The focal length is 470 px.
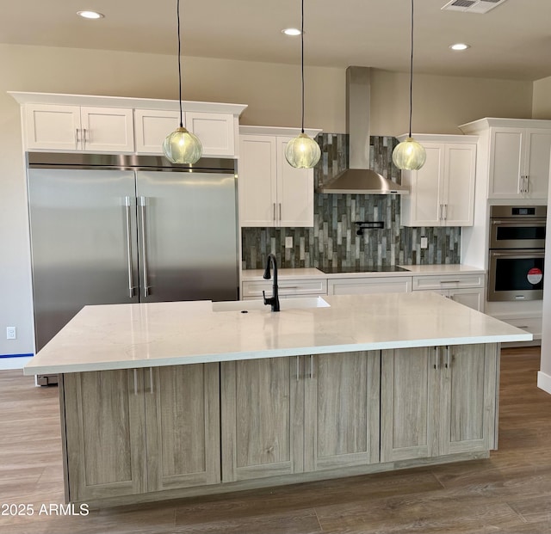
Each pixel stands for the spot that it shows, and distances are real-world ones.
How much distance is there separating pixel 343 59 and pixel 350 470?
3742 mm

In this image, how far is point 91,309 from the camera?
299cm

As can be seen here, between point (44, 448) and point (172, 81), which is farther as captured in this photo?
point (172, 81)

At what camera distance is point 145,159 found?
3994 millimetres

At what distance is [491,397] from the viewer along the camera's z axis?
266 cm

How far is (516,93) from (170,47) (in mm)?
3837

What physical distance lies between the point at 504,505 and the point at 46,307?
3576 millimetres

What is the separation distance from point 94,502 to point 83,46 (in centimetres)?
382

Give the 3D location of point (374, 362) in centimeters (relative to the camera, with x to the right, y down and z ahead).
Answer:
(53, 51, 252)

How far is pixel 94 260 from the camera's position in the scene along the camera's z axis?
3.97m

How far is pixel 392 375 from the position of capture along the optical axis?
2.54m

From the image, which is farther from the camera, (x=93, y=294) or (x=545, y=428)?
(x=93, y=294)

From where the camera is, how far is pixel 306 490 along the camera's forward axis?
2.52 m

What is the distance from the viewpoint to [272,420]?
243 cm

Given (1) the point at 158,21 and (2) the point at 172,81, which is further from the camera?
(2) the point at 172,81

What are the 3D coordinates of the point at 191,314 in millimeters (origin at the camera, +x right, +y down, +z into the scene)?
(-504, 284, 2816)

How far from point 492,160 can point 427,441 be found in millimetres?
3297

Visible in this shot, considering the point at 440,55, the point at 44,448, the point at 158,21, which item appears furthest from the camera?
the point at 440,55

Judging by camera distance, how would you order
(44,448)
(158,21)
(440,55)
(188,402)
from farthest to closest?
1. (440,55)
2. (158,21)
3. (44,448)
4. (188,402)

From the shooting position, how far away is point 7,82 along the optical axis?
4.25m

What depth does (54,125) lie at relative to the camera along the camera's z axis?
3.84 metres

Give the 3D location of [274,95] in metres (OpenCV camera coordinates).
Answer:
(-0.01, -1.76, 4.79)

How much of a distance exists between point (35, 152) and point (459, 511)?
12.7ft
